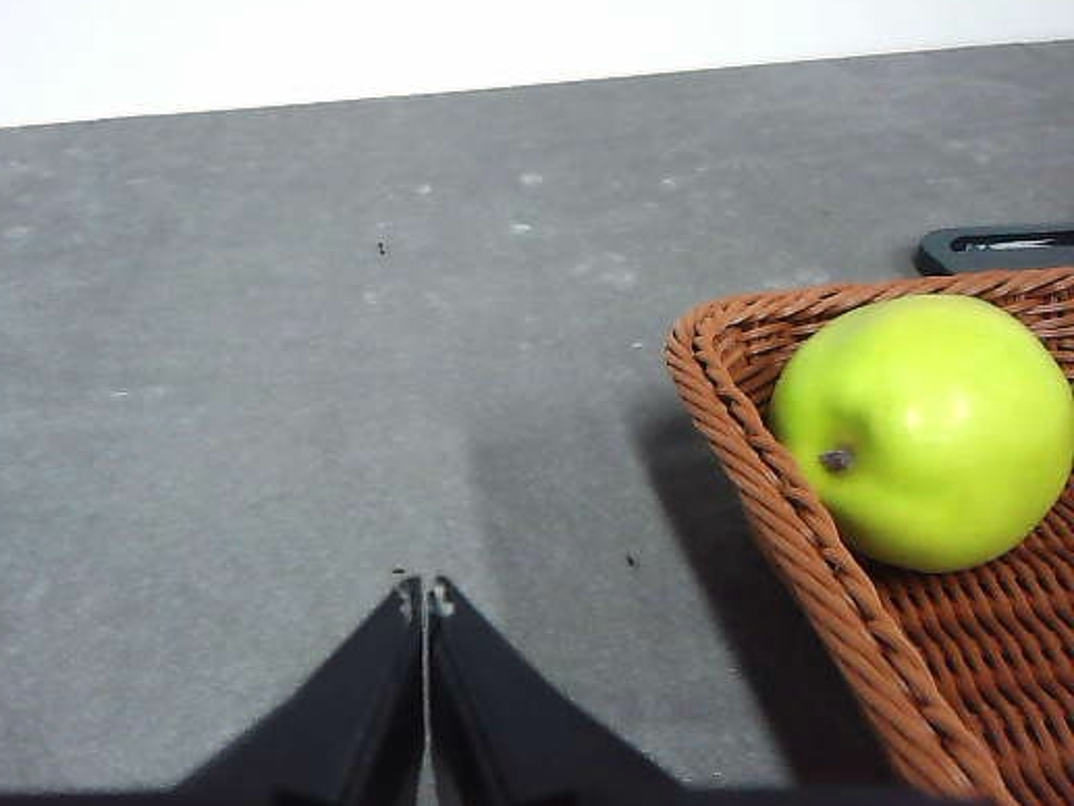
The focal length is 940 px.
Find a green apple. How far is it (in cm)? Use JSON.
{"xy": [927, 428], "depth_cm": 22.7}
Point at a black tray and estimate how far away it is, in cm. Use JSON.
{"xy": [996, 250], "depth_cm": 44.7}
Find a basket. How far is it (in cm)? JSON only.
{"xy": [784, 522], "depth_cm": 21.3}
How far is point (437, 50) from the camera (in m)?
0.694
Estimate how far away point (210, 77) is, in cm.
69.0
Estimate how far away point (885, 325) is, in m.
0.247
